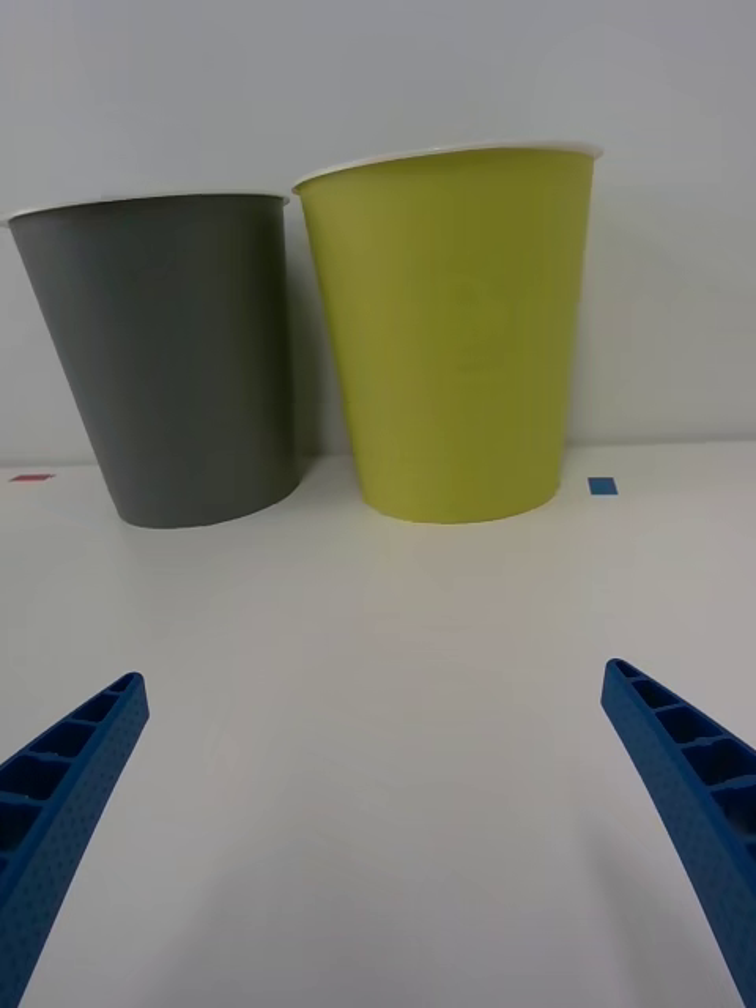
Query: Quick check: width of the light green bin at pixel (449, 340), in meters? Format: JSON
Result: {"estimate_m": 0.165}
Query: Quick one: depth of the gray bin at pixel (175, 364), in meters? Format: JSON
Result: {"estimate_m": 0.425}
